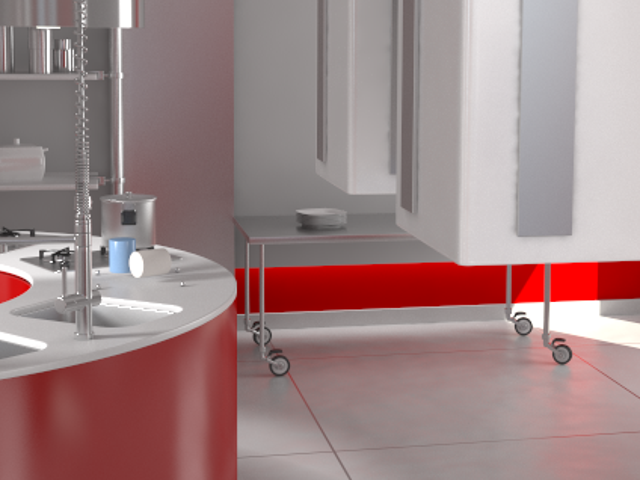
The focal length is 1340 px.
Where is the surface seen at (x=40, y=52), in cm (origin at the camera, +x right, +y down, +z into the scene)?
(-129, -87, 626)

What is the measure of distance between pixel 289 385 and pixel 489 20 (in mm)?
5918

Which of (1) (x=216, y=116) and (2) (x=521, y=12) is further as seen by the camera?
(1) (x=216, y=116)

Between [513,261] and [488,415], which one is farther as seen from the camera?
[488,415]

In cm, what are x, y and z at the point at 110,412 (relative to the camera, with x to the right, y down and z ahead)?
(-50, 42, 333)

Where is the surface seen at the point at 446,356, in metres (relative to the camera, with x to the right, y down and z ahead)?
(0.64, 0.60, 6.83)

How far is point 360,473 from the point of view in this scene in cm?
508

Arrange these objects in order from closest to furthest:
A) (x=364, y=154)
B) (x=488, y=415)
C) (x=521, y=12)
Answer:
(x=521, y=12), (x=364, y=154), (x=488, y=415)

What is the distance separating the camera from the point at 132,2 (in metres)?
4.48

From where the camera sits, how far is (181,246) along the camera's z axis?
22.8 feet

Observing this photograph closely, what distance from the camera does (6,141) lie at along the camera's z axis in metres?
6.80

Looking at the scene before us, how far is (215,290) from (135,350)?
670 mm

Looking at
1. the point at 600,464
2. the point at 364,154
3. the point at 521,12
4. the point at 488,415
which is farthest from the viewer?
the point at 488,415

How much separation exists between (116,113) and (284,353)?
4.87ft

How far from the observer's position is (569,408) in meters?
5.90

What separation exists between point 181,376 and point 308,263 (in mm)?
3616

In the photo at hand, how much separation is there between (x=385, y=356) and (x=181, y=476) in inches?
130

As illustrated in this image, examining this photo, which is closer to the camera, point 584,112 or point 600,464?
point 584,112

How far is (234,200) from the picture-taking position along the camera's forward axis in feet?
23.1

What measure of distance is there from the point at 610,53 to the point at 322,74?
10.7 inches

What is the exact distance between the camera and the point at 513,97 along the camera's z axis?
45cm

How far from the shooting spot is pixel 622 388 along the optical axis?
6.21 metres

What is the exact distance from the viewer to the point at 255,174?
7.04 m
